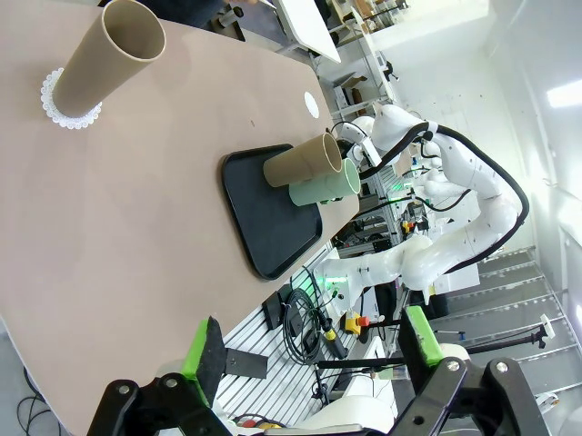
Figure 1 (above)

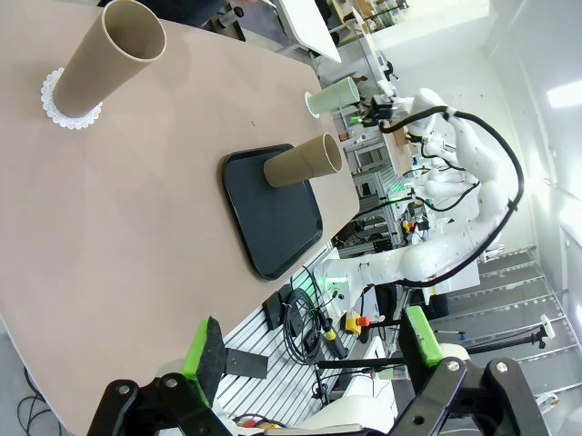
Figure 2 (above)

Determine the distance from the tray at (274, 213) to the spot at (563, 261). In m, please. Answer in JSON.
{"answer_m": 4.53}
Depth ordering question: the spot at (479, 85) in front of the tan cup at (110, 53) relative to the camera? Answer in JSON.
{"answer": false}
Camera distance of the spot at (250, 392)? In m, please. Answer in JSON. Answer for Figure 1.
{"answer_m": 0.73}
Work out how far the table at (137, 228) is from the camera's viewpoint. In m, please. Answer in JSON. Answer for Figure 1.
{"answer_m": 0.42}
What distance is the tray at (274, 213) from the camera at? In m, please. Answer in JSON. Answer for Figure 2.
{"answer_m": 0.72}
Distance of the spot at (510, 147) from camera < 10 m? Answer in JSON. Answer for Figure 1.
{"answer": true}
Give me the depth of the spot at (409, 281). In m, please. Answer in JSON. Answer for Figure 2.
{"answer_m": 1.03}
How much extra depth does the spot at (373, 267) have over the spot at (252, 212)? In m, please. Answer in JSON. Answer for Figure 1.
{"answer_m": 0.43}
